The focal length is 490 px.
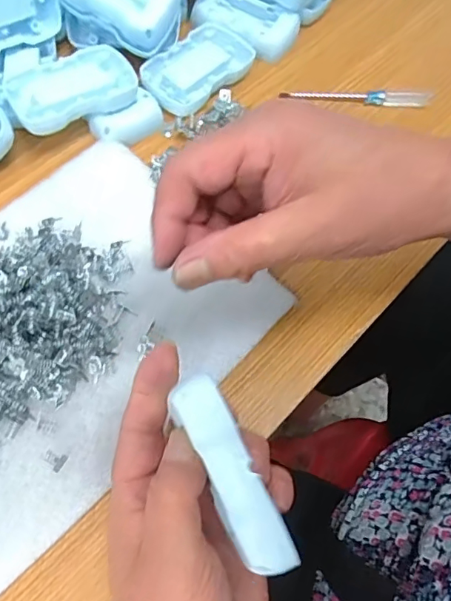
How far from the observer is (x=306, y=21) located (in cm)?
47.0

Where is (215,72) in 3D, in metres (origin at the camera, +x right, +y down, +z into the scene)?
(-0.011, -0.179, 0.418)

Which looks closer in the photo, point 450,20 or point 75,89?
point 75,89

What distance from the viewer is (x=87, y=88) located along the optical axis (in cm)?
37.8

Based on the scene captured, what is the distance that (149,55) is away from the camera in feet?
1.339

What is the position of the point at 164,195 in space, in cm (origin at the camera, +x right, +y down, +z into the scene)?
(-2.8, -4.4, 22.1)

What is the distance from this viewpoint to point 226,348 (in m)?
0.306

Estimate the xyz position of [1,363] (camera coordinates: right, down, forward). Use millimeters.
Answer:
(-124, 36, 261)

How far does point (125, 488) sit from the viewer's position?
0.216m

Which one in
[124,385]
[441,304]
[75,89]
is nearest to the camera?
[124,385]

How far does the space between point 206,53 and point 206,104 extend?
47 millimetres

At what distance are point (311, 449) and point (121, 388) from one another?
0.521m

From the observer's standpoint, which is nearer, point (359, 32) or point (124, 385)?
point (124, 385)

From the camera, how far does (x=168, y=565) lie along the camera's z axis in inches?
7.16

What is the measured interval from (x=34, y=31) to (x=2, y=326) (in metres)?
0.260

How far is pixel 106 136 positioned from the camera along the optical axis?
37.4 centimetres

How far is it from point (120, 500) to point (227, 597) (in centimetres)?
6.2

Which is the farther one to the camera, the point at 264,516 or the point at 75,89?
the point at 75,89

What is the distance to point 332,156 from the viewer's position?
0.702 feet

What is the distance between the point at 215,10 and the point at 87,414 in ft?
1.163

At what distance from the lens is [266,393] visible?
0.306 metres

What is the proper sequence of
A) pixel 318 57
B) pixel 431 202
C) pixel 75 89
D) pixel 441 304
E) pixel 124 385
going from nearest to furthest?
1. pixel 431 202
2. pixel 124 385
3. pixel 75 89
4. pixel 318 57
5. pixel 441 304

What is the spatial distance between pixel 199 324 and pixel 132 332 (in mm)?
43
